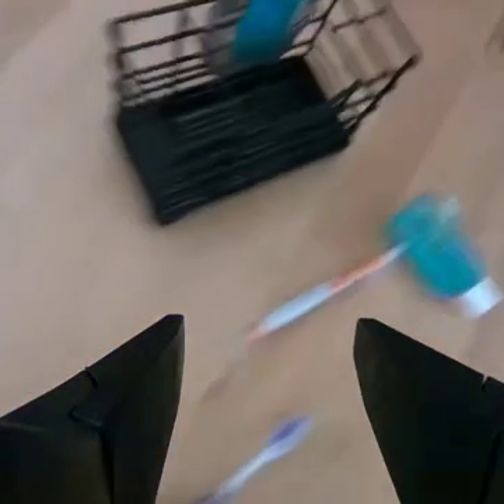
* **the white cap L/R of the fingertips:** Right.
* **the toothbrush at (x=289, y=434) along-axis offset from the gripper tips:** 13.6 cm.
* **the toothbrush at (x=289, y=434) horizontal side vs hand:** Right.
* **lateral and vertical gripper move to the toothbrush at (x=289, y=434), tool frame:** 2.9 cm right; 15.0 cm down.
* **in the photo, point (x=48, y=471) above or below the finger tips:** Below.
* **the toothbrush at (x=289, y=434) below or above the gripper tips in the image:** Below.
